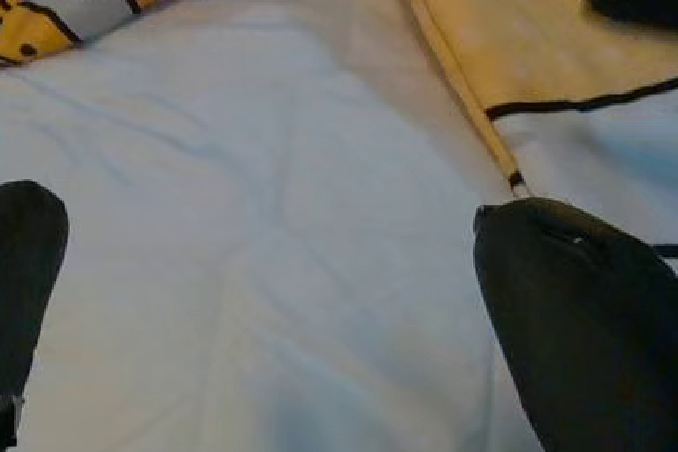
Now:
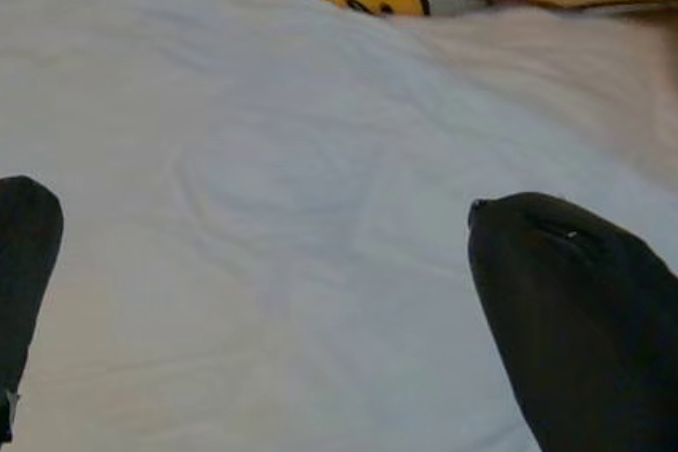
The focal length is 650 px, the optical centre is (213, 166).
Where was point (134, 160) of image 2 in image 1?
out of view
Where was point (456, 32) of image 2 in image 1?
[102, 82]
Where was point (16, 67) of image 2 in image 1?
out of view
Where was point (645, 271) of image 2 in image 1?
on the gripper
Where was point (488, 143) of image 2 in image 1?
[100, 259]
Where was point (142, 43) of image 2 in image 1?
out of view
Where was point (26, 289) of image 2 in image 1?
on the gripper
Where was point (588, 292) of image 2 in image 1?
on the gripper
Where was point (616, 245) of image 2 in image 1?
on the gripper
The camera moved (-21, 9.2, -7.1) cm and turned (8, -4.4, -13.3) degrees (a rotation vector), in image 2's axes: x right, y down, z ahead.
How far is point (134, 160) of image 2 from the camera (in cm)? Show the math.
Same point in image 1: out of view, so can't triangulate
Estimated depth ≈ 40.9 cm
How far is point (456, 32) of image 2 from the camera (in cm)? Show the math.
Same point in image 1: (102, 82)
Lens distortion: small
Corrected for the turn = (102, 82) rotated by (-8, 4.4, 13.3) degrees = (165, 156)
Shift in x = 165 - 456 = -291 px
Pixels from centre = 165 - 213 = -48 px
Depth = (focal length * move right - pixels from centre * move ahead) / shift = (650 * (-21) - (-48) * (-7.1)) / (-291) = (-13650 - 340.8) / (-291) = -13990.8 / (-291) = 48.1 cm
